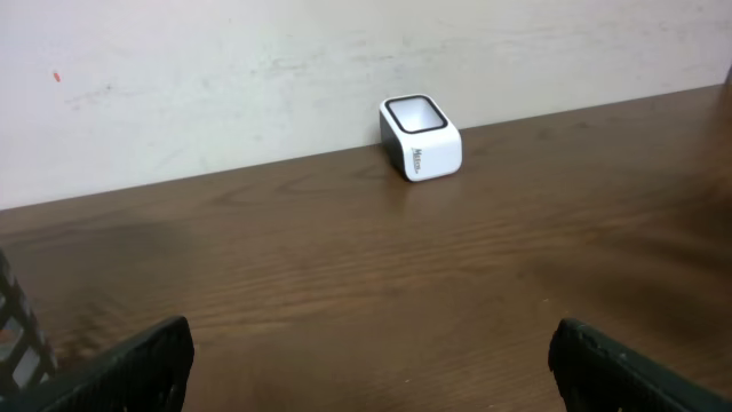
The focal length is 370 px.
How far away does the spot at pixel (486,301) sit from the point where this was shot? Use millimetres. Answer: Seen from the camera, the spot at pixel (486,301) lies at a depth of 324 mm.
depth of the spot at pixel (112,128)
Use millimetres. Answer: The spot at pixel (112,128) appears at a camera distance of 514 mm.
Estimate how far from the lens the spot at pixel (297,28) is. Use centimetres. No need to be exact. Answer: In this image, the depth of the spot at pixel (297,28) is roughly 53 cm.
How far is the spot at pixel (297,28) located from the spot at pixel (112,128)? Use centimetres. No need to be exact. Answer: Measured point to point, the spot at pixel (297,28) and the spot at pixel (112,128) are 30 cm apart.
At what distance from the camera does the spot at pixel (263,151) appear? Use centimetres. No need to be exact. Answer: The distance between the lens and the spot at pixel (263,151) is 59 cm.
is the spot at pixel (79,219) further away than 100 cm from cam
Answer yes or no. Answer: no
